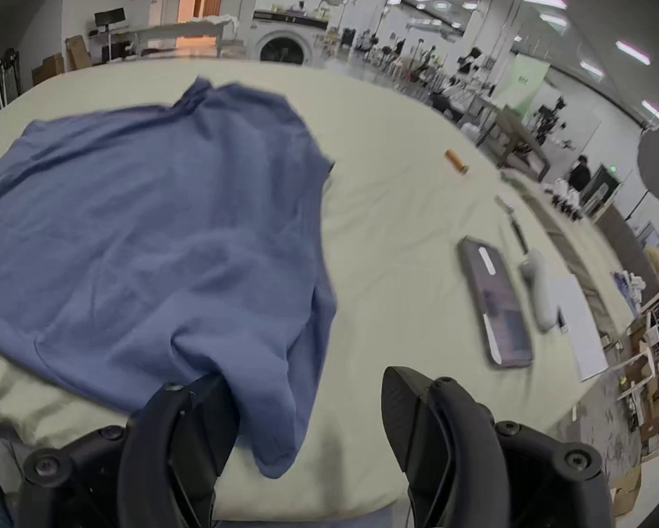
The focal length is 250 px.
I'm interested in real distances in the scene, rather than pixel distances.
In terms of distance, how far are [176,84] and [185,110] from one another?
0.26m

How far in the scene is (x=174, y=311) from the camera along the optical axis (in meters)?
0.15

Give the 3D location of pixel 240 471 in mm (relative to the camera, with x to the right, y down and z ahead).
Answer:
(-53, 130, 115)

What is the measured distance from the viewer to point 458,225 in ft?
1.11

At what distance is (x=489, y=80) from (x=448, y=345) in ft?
25.97

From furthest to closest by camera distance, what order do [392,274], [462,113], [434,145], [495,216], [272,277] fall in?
[462,113] → [434,145] → [495,216] → [392,274] → [272,277]

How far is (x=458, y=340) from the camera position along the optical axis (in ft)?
0.71

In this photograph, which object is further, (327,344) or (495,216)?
(495,216)

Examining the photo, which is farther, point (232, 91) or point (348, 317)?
point (232, 91)

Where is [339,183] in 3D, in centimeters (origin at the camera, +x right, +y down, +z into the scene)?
(1.3, -10.3, 30.9)

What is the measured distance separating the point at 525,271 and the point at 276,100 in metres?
0.49

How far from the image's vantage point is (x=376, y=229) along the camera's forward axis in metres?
0.27

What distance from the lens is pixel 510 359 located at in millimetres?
208

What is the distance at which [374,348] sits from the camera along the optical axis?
190 mm

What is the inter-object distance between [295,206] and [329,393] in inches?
7.08

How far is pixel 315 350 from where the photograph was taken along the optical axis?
174 millimetres

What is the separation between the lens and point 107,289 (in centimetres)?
14.7

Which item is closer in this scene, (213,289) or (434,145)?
(213,289)

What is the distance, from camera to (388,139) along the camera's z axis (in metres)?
0.46

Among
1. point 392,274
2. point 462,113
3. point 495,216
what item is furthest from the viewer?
point 462,113

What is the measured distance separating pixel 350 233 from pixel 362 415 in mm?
172

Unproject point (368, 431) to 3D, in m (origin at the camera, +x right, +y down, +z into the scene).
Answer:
(0.029, 0.117, 0.151)

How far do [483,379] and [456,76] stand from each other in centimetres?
534.1
